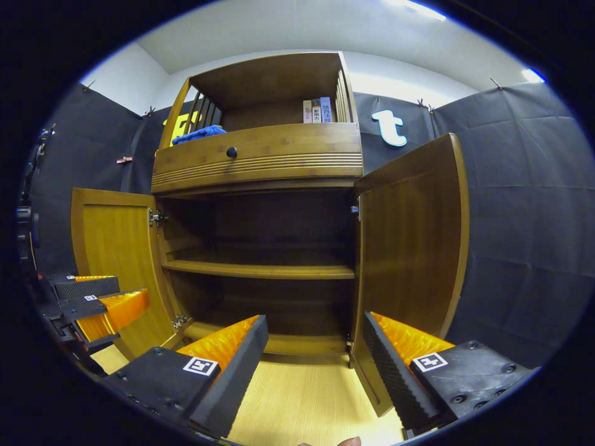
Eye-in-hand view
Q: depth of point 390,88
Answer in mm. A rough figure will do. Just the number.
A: 922
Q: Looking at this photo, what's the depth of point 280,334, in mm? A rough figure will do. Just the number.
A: 572
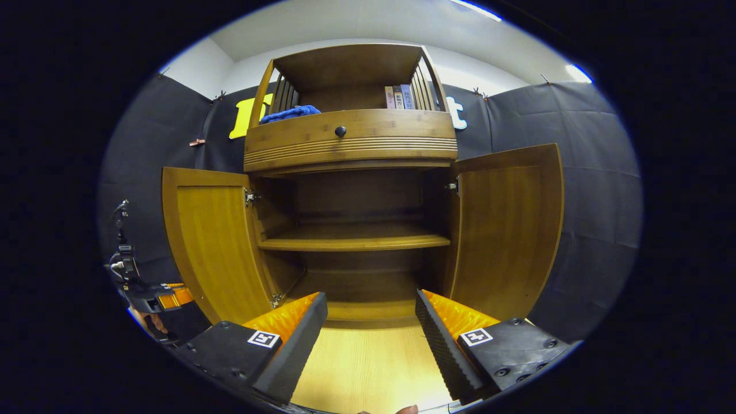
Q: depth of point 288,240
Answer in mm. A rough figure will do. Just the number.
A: 515
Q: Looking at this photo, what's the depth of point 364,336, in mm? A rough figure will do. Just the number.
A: 497
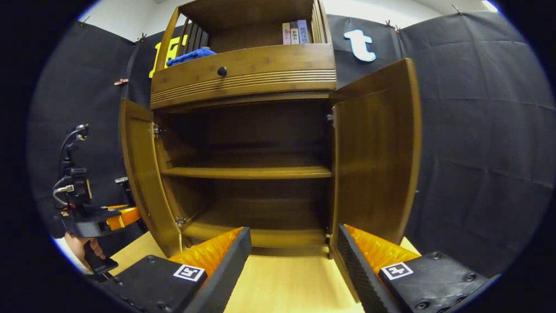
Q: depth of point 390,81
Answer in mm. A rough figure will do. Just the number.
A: 166
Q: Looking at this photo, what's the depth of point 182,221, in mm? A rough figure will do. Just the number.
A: 602
